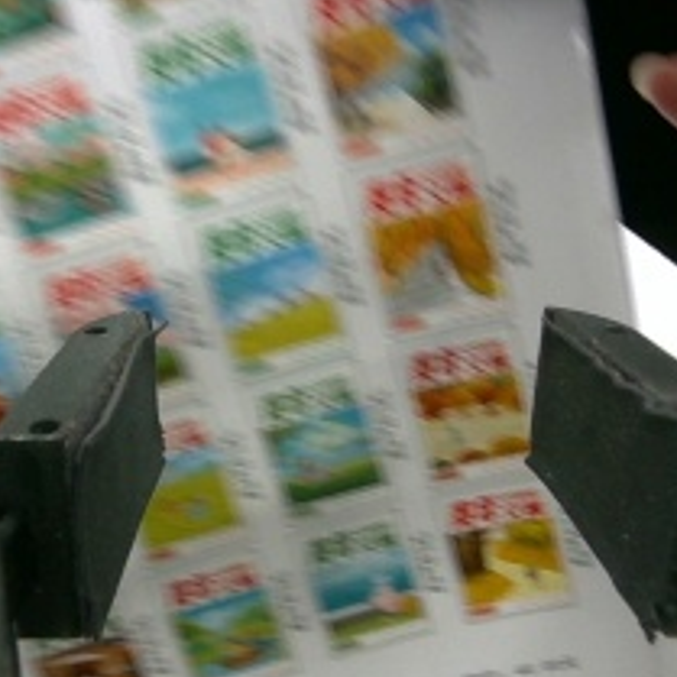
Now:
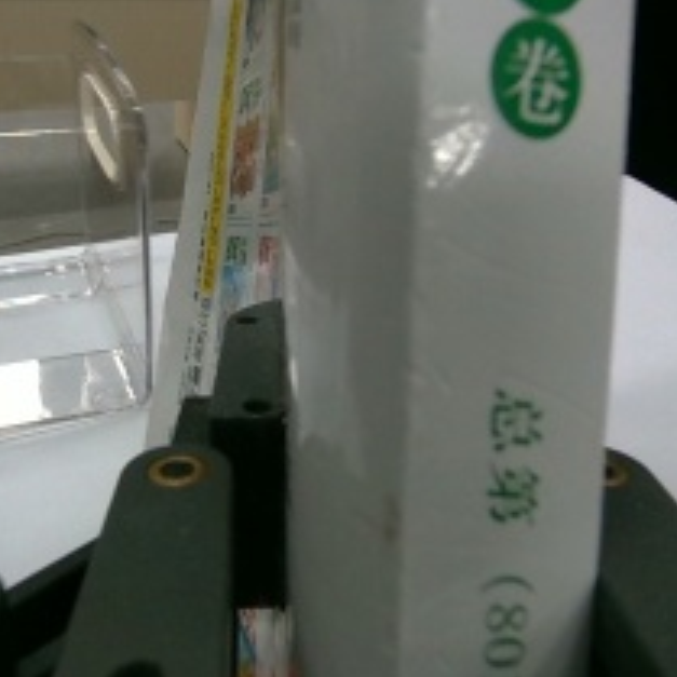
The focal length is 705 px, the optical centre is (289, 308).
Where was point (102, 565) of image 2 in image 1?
on the gripper
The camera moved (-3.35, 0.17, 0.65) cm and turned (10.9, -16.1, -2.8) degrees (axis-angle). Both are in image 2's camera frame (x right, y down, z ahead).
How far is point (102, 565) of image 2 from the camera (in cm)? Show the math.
Same point in image 1: it moves with the camera, so can't triangulate
Estimated depth ≈ 6.1 cm
